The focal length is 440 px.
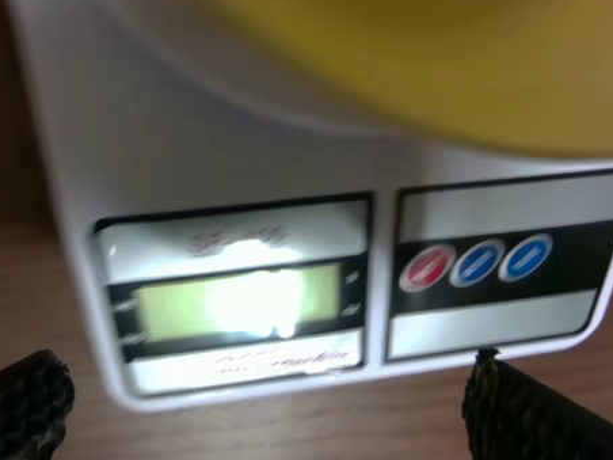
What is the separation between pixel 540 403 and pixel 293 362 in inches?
2.50

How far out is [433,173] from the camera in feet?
0.361

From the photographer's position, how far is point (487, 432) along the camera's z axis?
0.097m

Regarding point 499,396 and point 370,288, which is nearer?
point 499,396

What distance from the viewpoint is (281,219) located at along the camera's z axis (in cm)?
10.6

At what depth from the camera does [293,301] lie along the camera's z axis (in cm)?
11.6

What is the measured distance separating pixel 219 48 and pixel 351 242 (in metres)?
0.055

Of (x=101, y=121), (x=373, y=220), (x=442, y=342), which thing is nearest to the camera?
(x=101, y=121)

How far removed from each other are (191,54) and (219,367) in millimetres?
79

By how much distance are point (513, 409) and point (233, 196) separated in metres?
0.072

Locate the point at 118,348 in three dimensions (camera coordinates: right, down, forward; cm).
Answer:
(-4.8, 3.0, 11.0)

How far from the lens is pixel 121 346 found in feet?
0.360

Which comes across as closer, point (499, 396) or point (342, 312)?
point (499, 396)

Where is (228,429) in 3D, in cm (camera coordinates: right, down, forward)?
(-2.6, 6.7, 14.5)

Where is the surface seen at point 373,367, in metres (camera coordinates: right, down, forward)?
(0.019, 0.040, 0.131)

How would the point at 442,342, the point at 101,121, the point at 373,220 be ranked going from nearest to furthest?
1. the point at 101,121
2. the point at 373,220
3. the point at 442,342

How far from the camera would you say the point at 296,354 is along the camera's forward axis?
12.3cm

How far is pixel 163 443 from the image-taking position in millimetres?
142

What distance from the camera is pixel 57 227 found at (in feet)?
0.374

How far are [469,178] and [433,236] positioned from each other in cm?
1.7

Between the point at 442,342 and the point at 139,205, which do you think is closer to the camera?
the point at 139,205

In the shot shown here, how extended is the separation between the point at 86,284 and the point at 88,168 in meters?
0.028

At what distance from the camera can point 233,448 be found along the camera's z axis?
0.148m
